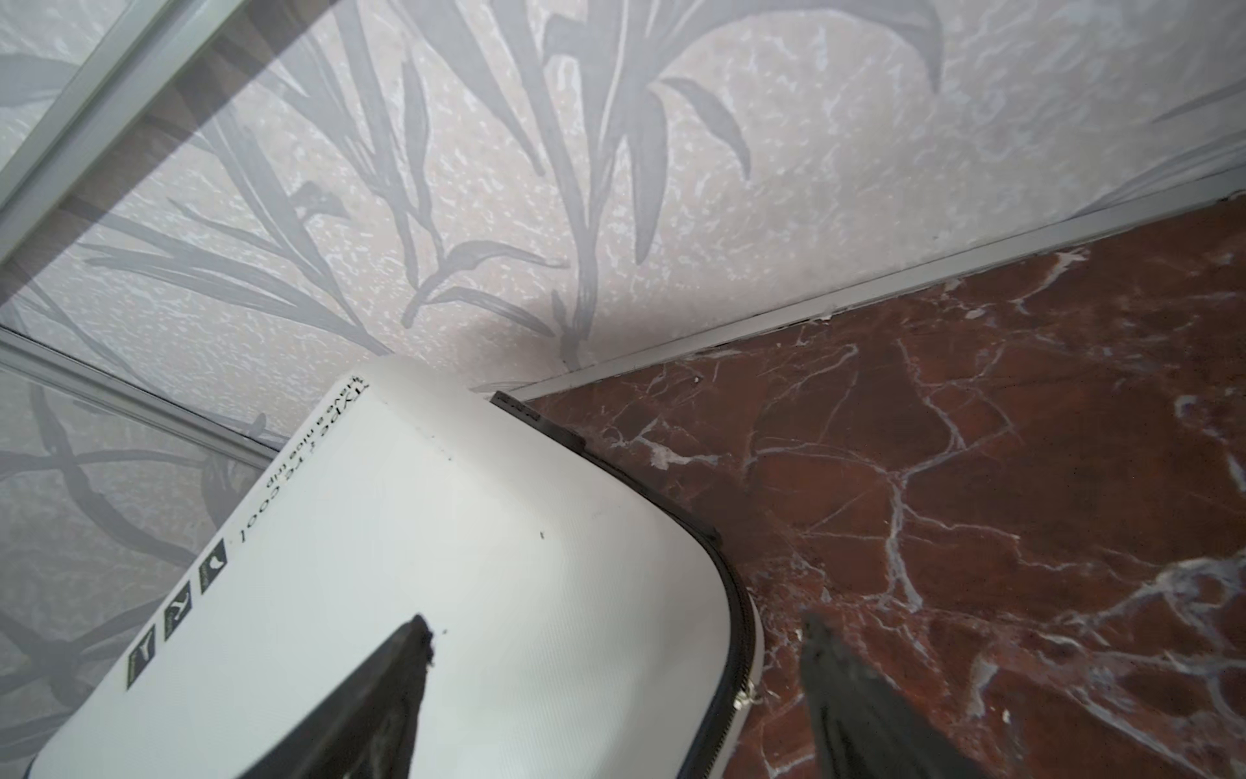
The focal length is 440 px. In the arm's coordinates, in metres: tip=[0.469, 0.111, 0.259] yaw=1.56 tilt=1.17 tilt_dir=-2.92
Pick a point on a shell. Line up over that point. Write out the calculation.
Shell: at (439, 573)
Spot straight below the gripper: (794, 711)
Offset right in the picture ≈ -0.097 m
Offset up in the picture ≈ 0.038 m
Picture right, in the arm's axes = (cos(yaw), sin(yaw)) = (cos(1.56), sin(1.56)) = (0.011, 1.000)
Picture up, in the arm's axes = (-sin(yaw), cos(yaw)) = (-1.000, 0.011)
Move = offset right × picture right + offset up × picture up = -0.097 × (0.011, 1.000) + 0.038 × (-1.000, 0.011) = (-0.039, -0.097) m
Target = tip + move = (0.469, 0.111) + (-0.039, -0.097) = (0.430, 0.014) m
Length of the move = √((-0.039)² + (-0.097)²) = 0.105 m
Lined up to begin with (within 0.02 m)? 0.105 ≥ 0.02, so no
